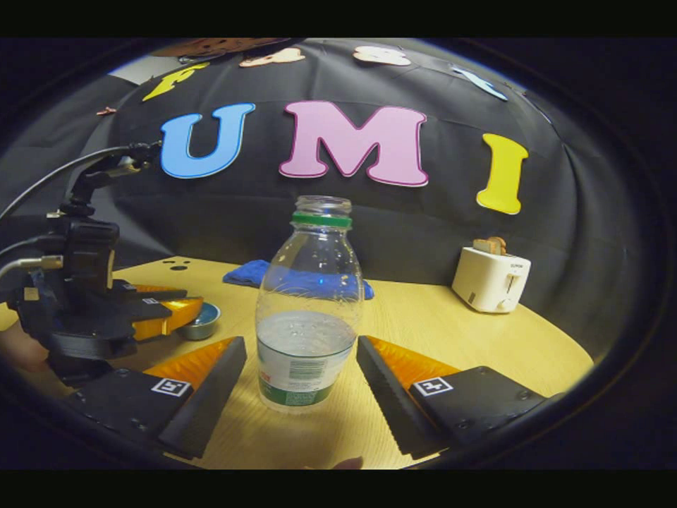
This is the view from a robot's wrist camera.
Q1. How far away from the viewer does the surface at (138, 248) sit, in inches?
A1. 19

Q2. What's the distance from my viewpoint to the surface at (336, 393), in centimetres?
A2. 18

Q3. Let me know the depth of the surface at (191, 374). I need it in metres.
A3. 0.07

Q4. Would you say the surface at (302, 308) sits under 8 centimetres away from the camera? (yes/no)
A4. No

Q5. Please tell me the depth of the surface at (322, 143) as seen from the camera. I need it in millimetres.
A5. 465

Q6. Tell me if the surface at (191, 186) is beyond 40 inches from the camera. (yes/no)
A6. No

